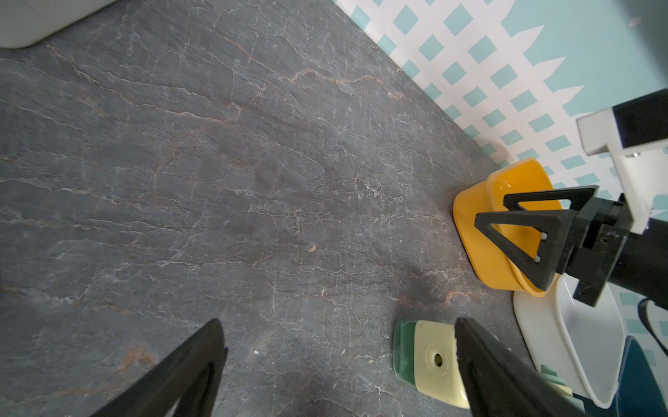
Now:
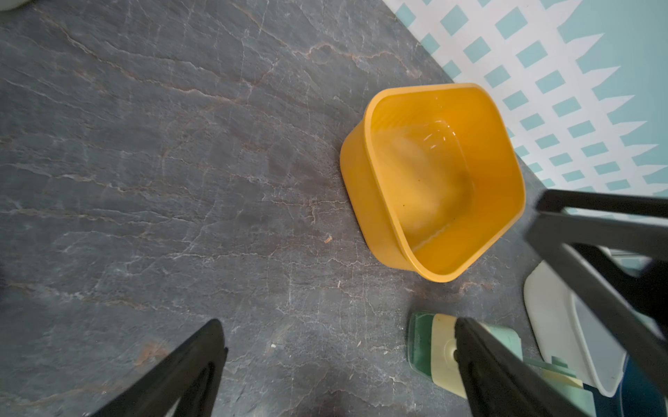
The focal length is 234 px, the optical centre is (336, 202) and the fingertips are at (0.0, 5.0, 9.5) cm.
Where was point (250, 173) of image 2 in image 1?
[237, 187]
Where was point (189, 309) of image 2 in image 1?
[173, 314]
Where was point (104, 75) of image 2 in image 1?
[105, 100]
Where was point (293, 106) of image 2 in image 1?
[279, 126]
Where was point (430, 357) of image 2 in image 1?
[413, 363]
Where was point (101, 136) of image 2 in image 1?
[99, 154]
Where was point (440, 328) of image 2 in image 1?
[422, 334]
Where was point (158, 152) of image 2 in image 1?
[151, 167]
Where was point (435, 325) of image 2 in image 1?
[417, 331]
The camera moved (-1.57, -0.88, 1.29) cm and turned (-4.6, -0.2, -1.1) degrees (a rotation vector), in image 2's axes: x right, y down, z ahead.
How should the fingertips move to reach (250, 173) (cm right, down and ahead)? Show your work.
Match in image 1: (237, 187)
Lens distortion: small
Corrected for the turn = (237, 187) rotated by (4.6, 0.2, 1.1) degrees = (238, 166)
Shift in x = 238 - 250 = -12 px
Pixels from centre = 238 - 336 = -98 px
Depth = (focal length * move right - pixels from centre * move ahead) / shift = (234 * (-1.57) - (-98) * 1.29) / (-12) = (-367.38 - (-126.42)) / (-12) = -240.96 / (-12) = 20.1 cm
Right of the camera ~ -7.4 cm
Down from the camera ~ -2.3 cm
From the fingertips = (right, down, depth) - fingertips = (-7.4, -2.3, 20.1) - (0.0, 5.0, 9.5) = (-7.4, -7.3, 10.6) cm
Would the fingertips close on that exact spot? no
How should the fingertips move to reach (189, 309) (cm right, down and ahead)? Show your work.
Match in image 1: (173, 314)
Lens distortion: small
Corrected for the turn = (173, 314) rotated by (4.6, 0.2, 1.1) degrees = (178, 289)
Shift in y = 289 - 309 = -20 px
Pixels from centre = 289 - 202 = 87 px
Depth = (focal length * move down - pixels from centre * move ahead) / shift = (234 * (-0.88) - 87 * 1.29) / (-20) = (-205.92 - 112.23) / (-20) = -318.15 / (-20) = 15.9 cm
Right of the camera ~ -10.1 cm
Down from the camera ~ 6.9 cm
From the fingertips = (right, down, depth) - fingertips = (-10.1, 6.9, 15.9) - (0.0, 5.0, 9.5) = (-10.1, 1.9, 6.4) cm
Would the fingertips close on that exact spot? no
